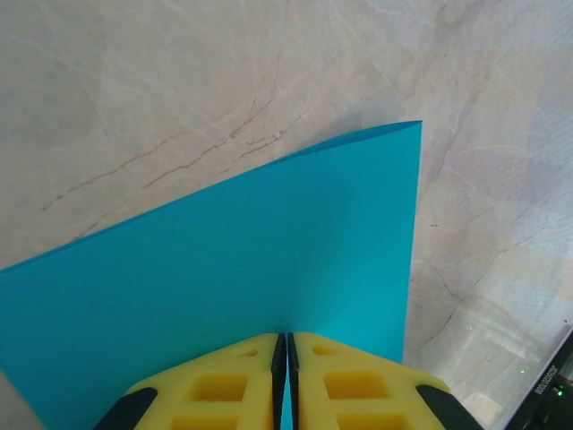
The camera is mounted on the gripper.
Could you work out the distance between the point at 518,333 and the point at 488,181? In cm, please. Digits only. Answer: 17.6
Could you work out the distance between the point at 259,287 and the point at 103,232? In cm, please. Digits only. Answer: 3.6
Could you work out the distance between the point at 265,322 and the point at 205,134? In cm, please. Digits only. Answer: 4.7
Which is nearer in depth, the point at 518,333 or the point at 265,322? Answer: point at 265,322
